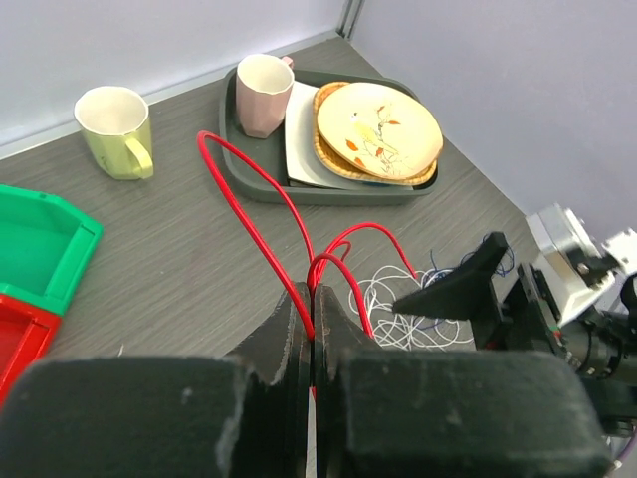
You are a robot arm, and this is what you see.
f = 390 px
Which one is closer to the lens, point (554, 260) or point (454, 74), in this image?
Point (554, 260)
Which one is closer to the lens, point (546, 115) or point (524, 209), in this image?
Point (546, 115)
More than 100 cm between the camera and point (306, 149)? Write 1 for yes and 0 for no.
0
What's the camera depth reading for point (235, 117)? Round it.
Around 64 cm
